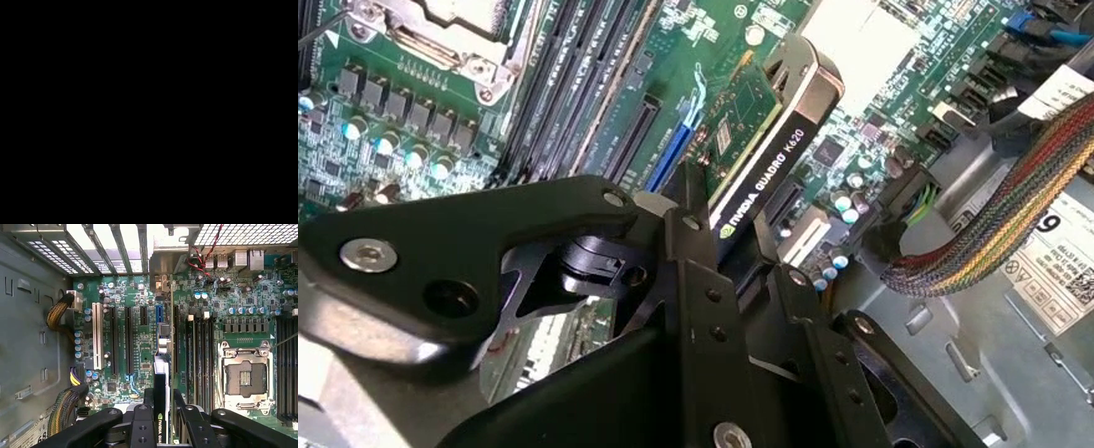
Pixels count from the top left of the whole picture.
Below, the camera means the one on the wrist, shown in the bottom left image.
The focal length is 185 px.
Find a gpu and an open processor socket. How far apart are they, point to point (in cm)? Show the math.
Gpu: at (161, 364), depth ≈ 15.0 cm
Open processor socket: at (245, 378), depth ≈ 24.6 cm
Difference in the image plane ≈ 12.4 cm
Depth difference = 24.6 − 15.0 = 9.6 cm
Straight-line distance = √(difference in the image plane² + depth difference²) = √(12.4² + 9.6²) = 15.7 cm
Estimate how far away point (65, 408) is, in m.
0.171
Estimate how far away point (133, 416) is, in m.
0.105
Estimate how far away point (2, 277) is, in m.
0.139
